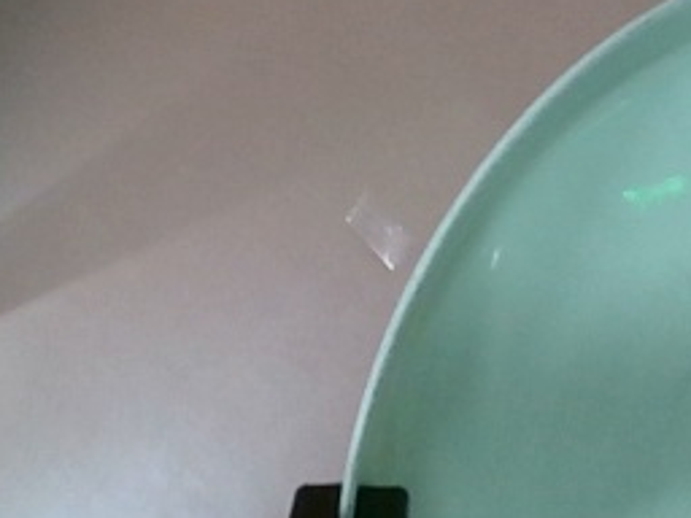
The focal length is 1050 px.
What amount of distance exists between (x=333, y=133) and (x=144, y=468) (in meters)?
0.351

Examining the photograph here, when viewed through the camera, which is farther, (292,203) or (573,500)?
(292,203)

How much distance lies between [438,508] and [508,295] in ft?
0.117

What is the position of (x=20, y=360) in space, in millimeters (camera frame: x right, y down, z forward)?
(-224, 68, 749)

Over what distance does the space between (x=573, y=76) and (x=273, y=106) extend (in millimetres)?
298

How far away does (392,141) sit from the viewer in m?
0.403

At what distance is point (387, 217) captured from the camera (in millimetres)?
426

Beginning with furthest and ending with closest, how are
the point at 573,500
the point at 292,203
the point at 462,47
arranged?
1. the point at 292,203
2. the point at 462,47
3. the point at 573,500

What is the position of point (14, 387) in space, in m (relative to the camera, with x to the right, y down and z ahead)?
(-0.237, 0.090, 0.781)

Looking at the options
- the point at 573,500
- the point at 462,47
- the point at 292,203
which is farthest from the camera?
the point at 292,203

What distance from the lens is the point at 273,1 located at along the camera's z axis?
0.410 m

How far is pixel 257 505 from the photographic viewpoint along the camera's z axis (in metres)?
0.618

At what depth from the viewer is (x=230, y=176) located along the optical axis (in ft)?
1.589

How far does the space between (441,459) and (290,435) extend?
1.295 ft

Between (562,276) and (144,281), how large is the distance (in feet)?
1.436

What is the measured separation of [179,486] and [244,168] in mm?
277

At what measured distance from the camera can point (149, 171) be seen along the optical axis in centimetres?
52.7

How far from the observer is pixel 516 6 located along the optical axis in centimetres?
33.5

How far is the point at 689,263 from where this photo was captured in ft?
0.566

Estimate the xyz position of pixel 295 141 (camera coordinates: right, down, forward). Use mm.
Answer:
(-21, -50, 442)

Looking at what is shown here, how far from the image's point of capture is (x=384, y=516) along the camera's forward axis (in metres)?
0.154
